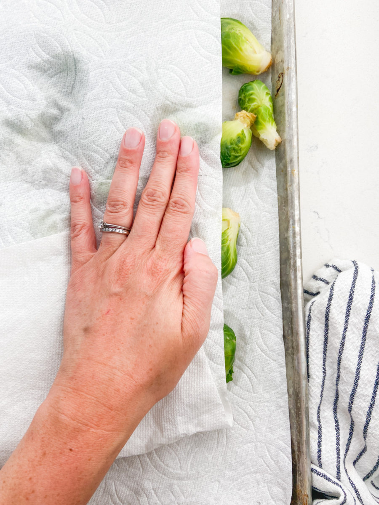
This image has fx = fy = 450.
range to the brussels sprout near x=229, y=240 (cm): 28
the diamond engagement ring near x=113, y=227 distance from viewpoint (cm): 24
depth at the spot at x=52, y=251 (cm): 25
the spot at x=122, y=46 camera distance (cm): 26
